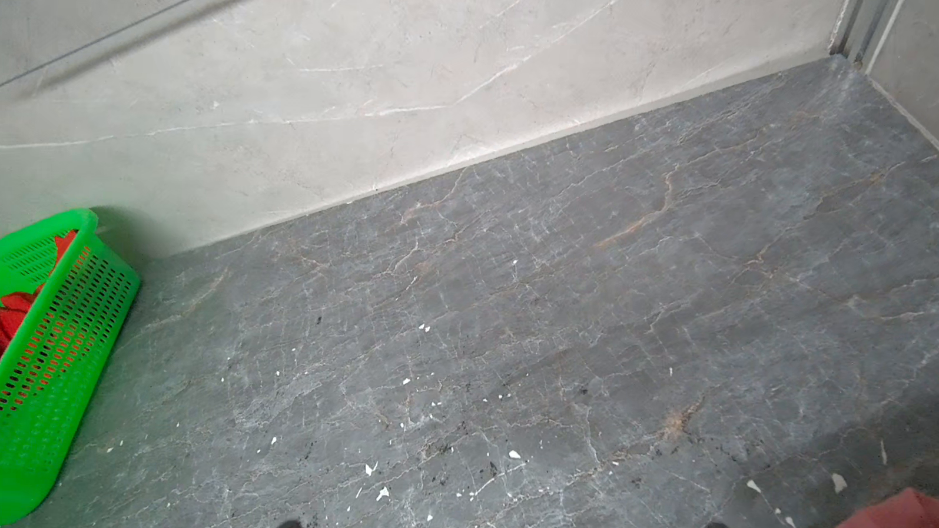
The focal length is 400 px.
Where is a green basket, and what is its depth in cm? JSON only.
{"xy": [60, 353], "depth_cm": 43.5}
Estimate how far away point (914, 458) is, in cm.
24.1
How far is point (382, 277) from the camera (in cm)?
43.8
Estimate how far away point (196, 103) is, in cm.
44.3
